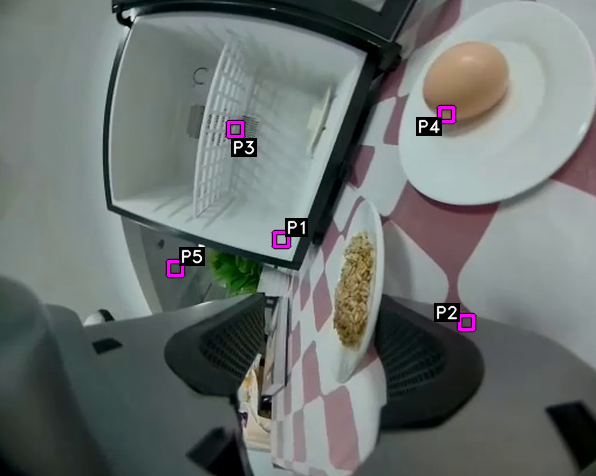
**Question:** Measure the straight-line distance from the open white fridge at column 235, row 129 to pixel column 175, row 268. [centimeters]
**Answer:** 444.7 centimeters

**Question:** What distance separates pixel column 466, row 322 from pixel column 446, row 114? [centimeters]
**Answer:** 11.2 centimeters

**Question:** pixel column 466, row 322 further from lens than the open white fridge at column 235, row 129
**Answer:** No

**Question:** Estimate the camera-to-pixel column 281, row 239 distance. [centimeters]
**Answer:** 39.1 centimeters

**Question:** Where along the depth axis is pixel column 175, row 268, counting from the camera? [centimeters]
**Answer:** 378.2 centimeters

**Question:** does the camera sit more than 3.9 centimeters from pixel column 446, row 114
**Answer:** Yes

